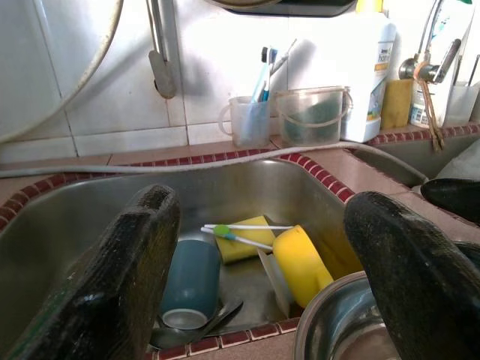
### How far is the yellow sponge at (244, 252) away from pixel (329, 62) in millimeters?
373 mm

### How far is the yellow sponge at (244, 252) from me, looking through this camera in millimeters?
483 mm

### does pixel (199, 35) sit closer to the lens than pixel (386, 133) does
yes

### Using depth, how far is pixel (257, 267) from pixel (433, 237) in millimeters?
428 mm

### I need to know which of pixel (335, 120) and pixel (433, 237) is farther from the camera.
pixel (335, 120)

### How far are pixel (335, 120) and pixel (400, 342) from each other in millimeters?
436 mm

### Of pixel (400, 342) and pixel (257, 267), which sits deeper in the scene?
pixel (257, 267)

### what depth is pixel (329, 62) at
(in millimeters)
555 mm

